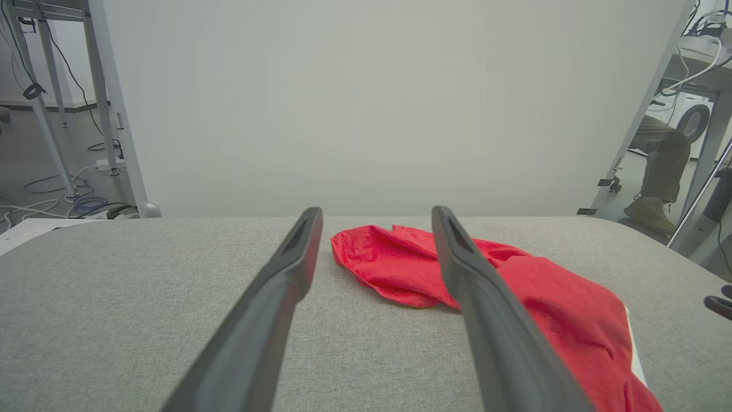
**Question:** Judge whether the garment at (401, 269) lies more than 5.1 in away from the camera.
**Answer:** yes

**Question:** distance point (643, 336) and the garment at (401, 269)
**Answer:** It's about 10.7 in.

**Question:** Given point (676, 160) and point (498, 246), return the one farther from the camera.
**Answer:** That's point (676, 160).

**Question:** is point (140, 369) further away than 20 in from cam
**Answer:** no

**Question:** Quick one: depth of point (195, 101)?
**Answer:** It's 22.0 in away.

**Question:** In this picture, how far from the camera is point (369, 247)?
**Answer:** It's about 13.2 in away.

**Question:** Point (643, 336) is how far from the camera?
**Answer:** Roughly 11.2 in from the viewpoint.

